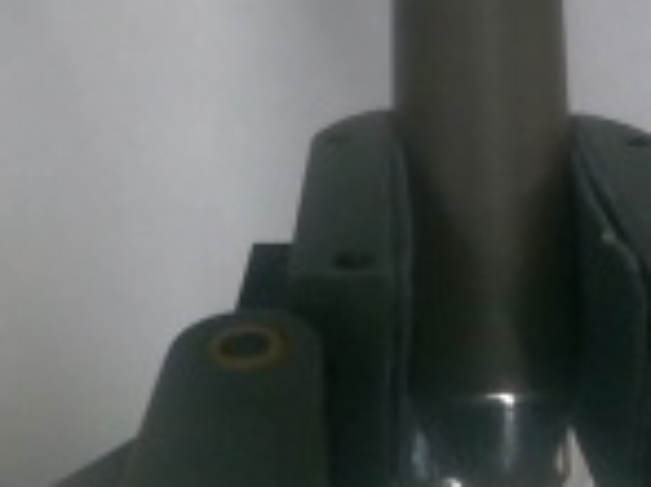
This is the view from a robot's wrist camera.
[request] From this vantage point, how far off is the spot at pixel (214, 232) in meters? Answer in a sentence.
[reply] The depth is 0.18 m.
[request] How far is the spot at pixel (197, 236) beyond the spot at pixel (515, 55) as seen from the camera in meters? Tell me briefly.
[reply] Close to 0.10 m.
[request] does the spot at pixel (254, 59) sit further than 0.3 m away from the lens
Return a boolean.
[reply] False
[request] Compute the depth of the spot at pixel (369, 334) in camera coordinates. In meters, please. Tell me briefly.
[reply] 0.07 m or so.
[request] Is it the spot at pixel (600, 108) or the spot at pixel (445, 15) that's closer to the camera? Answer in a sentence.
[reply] The spot at pixel (445, 15) is in front.
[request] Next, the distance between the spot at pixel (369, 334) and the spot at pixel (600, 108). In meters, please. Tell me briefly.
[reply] About 0.13 m, straight-line.
